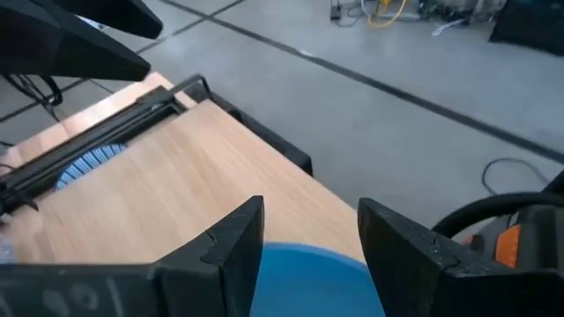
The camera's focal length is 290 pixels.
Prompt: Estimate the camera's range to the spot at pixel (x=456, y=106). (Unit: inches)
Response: Around 68.1 in.

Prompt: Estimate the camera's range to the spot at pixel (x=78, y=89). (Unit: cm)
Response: Around 238.7 cm.

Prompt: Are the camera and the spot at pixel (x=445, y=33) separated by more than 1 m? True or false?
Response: True.

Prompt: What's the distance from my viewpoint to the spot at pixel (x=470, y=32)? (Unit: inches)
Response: Around 88.2 in.

